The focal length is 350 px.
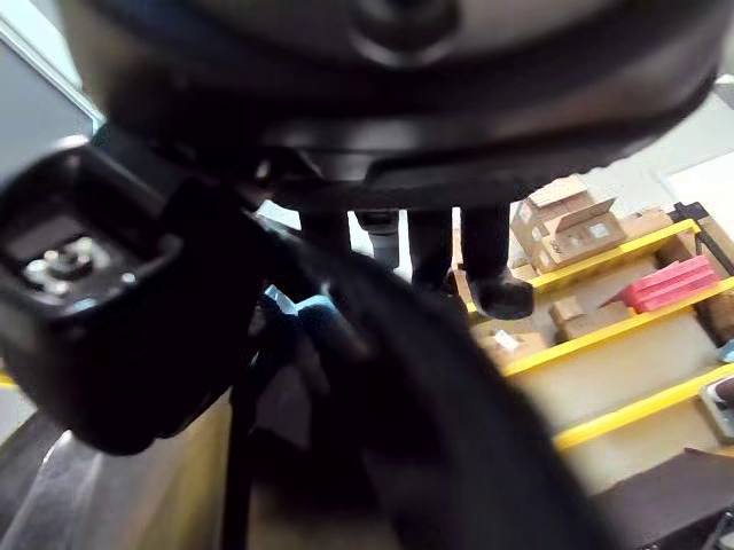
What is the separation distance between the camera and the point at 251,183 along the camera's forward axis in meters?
0.062

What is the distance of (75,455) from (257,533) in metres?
0.045

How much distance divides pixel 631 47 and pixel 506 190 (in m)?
0.029

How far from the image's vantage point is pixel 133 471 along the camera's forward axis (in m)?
0.065

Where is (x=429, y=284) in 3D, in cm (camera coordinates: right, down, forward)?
(1.9, 0.1, 12.4)

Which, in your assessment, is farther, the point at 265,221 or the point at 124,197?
the point at 265,221

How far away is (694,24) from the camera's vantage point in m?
0.041

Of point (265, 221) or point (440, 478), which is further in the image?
point (265, 221)

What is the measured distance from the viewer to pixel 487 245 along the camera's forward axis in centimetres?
12.0

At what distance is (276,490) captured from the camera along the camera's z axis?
0.064 meters

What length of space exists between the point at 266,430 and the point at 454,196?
2.39 inches

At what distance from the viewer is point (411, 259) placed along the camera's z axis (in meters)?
0.127

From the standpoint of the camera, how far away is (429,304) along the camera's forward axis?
0.067 metres

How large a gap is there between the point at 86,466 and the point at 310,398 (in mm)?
49

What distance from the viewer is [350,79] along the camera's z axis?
0.045 m

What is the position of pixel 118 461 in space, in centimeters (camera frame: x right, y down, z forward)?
(-5.0, 3.5, 6.7)

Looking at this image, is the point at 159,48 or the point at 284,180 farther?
the point at 284,180

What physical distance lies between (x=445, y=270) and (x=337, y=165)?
0.078 m

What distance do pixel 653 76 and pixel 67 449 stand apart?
12.6cm

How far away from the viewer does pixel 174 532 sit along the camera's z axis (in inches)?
2.47

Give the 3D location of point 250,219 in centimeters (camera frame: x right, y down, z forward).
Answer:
(-2.4, -1.2, 6.7)
